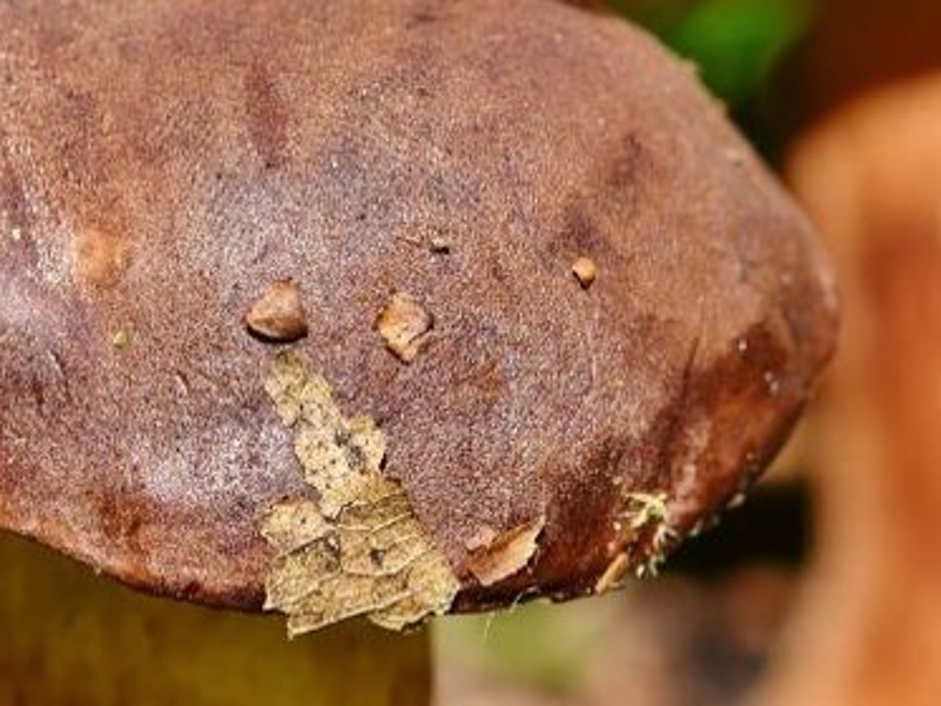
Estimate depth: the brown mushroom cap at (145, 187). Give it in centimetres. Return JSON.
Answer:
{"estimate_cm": 17.7}
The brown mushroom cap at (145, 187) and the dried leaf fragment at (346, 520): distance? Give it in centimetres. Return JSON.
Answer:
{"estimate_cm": 2.2}
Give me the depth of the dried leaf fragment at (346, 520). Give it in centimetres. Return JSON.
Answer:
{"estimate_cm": 17.5}
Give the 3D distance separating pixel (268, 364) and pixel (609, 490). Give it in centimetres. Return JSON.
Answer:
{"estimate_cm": 2.2}
